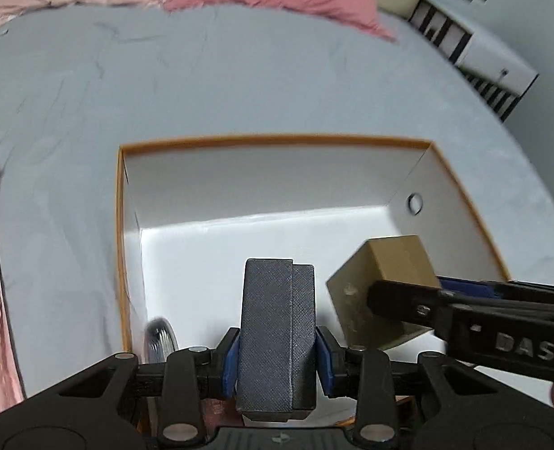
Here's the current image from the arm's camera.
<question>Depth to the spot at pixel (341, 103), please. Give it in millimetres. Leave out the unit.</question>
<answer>556</answer>
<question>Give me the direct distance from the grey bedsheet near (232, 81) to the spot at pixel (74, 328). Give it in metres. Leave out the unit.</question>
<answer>0.441</answer>
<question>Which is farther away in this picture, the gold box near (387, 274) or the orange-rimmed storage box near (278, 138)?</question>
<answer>orange-rimmed storage box</answer>
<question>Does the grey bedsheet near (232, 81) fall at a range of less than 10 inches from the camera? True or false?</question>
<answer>False</answer>
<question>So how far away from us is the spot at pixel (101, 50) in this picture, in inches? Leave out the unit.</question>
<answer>20.5</answer>
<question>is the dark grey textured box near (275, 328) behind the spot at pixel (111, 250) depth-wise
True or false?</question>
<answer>False</answer>
